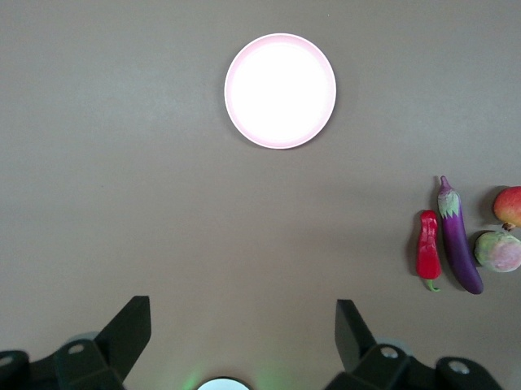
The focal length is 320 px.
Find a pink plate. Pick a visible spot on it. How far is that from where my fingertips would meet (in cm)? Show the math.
Where the fingertips would meet: at (243, 317), depth ≈ 16.4 cm
Pink plate: at (229, 90), depth ≈ 56.6 cm
Ahead = object depth − fingertip depth = 56.6 − 16.4 = 40.2 cm
Right of the fingertips ≈ -5.1 cm
Down from the fingertips ≈ -25.7 cm
Total distance = √(ahead² + right² + down²) = √(40.2² + (-5.1)² + (-25.7)²) = 48.0 cm
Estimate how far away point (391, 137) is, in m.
0.595
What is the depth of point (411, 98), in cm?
58.1
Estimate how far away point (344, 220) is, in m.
0.626
